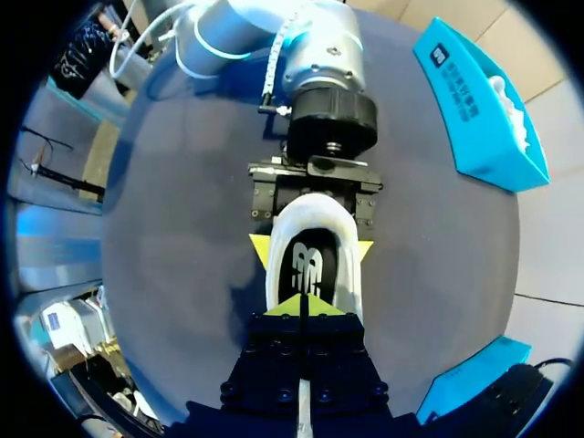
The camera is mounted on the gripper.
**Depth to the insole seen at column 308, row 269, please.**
The depth is 183 millimeters.

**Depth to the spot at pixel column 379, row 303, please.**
The depth is 228 millimeters.

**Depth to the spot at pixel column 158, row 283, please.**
The depth is 204 millimeters.

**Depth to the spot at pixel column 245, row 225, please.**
The depth is 222 millimeters.

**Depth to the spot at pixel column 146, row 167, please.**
The depth is 213 millimeters.

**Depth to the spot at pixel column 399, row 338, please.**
The depth is 227 millimeters.

